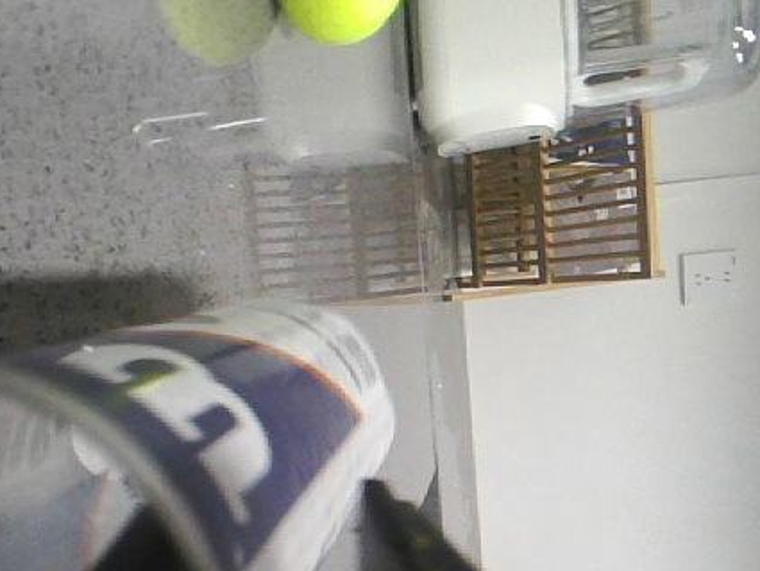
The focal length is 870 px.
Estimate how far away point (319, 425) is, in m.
0.174
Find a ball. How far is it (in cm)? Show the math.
Pixel: (331, 6)
Edges: (281, 8), (396, 8)
Span in pixels = 396 − 281 = 115 px
Physical span ≈ 5.6 cm
Distance = focal length × physical span / span in pixels = 870 × 5.6 / 115 = 42.4 cm
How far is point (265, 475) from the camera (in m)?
0.135
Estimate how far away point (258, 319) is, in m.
0.211
